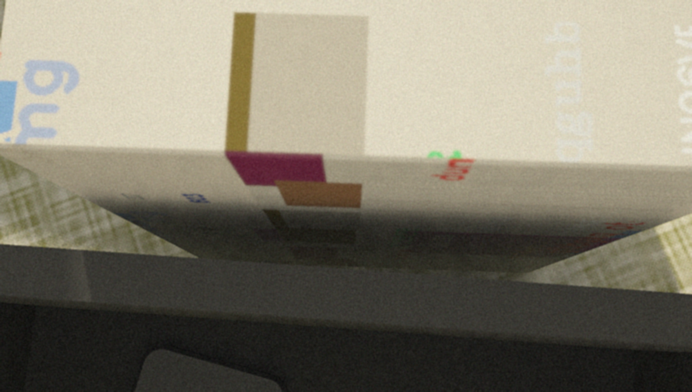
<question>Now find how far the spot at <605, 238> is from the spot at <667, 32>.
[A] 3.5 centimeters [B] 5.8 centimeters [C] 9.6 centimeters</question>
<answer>C</answer>
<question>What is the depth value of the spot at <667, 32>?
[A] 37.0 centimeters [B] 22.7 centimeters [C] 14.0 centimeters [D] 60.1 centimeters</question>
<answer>C</answer>
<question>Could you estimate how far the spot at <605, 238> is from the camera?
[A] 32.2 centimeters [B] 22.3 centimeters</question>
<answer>B</answer>
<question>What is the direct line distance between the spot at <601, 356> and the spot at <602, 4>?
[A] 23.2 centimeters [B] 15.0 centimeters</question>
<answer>A</answer>
